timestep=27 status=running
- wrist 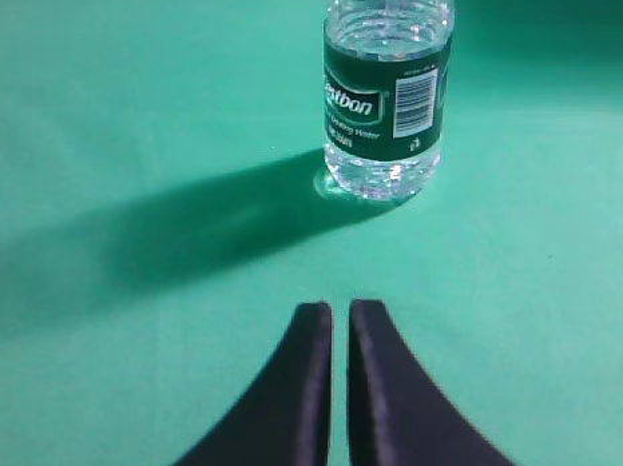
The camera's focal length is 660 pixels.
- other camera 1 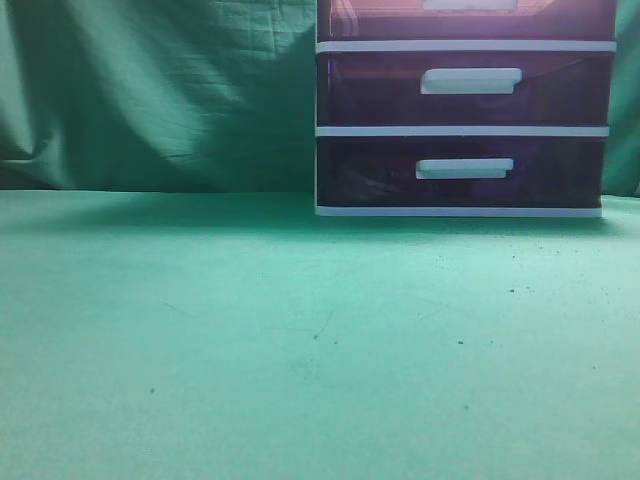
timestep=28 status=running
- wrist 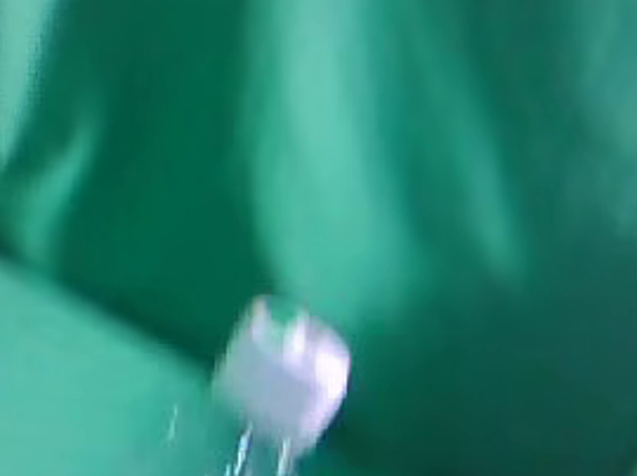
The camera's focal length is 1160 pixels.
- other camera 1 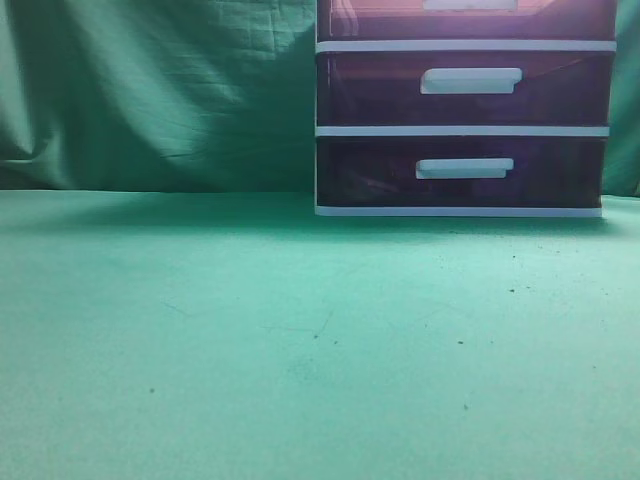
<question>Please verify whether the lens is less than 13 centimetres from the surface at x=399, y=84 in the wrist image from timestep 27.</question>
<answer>no</answer>
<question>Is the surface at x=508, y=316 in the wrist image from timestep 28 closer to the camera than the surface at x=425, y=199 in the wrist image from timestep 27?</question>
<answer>no</answer>
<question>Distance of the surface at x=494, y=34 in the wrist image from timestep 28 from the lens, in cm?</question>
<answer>72.8</answer>
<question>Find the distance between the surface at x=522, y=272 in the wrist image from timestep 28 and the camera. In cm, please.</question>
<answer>76.9</answer>
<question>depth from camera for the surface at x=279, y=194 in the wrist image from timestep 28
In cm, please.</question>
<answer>74.6</answer>
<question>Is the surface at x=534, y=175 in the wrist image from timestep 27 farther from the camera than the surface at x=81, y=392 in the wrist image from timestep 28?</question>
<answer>no</answer>
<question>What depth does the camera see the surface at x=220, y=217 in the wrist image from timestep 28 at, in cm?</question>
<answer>75.2</answer>
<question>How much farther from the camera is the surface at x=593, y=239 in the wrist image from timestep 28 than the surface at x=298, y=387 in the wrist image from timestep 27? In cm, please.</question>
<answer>67.2</answer>
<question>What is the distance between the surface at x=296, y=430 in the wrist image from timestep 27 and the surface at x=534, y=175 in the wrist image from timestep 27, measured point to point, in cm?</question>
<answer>30.3</answer>
